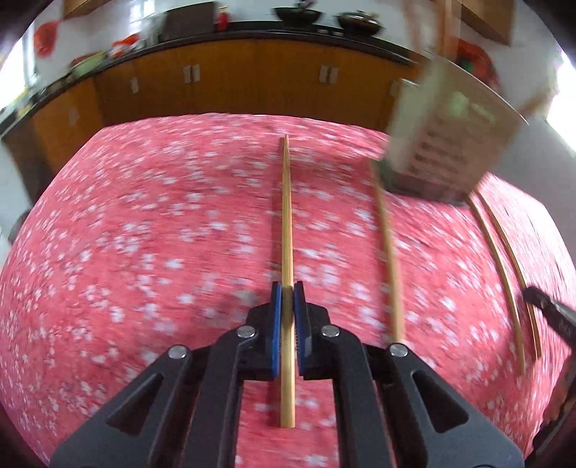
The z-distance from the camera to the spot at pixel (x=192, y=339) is 106 mm.
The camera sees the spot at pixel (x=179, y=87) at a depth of 959 mm.
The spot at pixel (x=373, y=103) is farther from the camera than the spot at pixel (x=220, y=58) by 229 mm.
